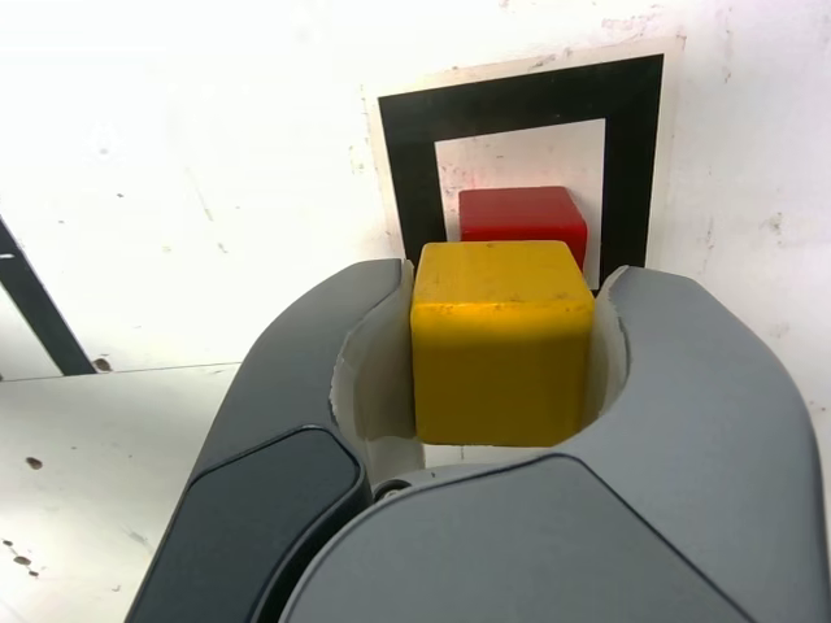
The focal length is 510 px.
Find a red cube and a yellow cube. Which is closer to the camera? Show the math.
Red cube: at (543, 213), depth ~ 17.2 cm
Yellow cube: at (500, 314), depth ~ 10.5 cm
Compare the depths: 10.5 < 17.2
Closer: yellow cube
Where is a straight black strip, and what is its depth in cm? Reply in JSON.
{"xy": [18, 278], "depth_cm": 23.2}
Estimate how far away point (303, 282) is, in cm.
22.3
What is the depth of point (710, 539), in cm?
5.3
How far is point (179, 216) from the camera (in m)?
0.210
